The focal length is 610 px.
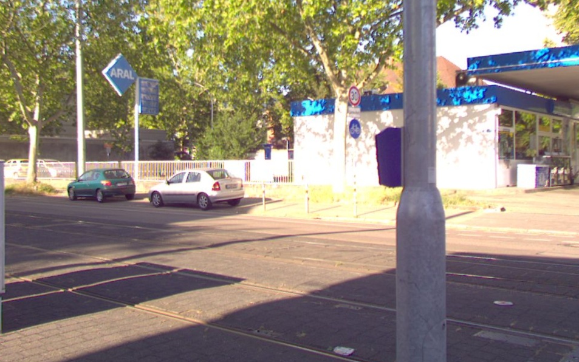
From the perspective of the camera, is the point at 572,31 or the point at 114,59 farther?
the point at 572,31

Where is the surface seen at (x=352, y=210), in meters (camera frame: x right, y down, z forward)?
(1.97, 0.90, 19.45)

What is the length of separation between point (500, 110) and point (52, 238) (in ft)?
57.2

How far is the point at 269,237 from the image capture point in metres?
11.3

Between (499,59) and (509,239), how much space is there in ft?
39.9

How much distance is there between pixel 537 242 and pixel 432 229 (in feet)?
11.6

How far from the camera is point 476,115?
2350cm

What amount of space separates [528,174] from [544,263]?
16.7 m

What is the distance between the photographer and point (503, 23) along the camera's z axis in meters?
21.0

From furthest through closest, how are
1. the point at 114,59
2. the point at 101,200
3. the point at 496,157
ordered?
the point at 114,59 > the point at 101,200 > the point at 496,157

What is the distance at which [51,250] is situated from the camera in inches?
382

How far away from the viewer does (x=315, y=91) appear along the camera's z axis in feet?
197

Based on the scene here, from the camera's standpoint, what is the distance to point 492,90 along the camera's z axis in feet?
75.4

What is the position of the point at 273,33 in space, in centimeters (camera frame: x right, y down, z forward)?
(-63, -557, 2336)

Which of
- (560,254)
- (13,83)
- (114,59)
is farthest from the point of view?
(114,59)

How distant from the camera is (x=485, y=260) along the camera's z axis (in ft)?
28.0

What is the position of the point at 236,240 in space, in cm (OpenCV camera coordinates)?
(-97, 103, 1082)

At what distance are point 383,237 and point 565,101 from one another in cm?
2345

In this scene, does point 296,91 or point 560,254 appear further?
point 296,91

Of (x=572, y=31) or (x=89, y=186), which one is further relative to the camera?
(x=572, y=31)

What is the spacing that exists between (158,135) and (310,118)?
3255 cm

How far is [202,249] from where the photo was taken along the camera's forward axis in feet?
32.0

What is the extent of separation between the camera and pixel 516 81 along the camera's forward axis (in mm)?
25729
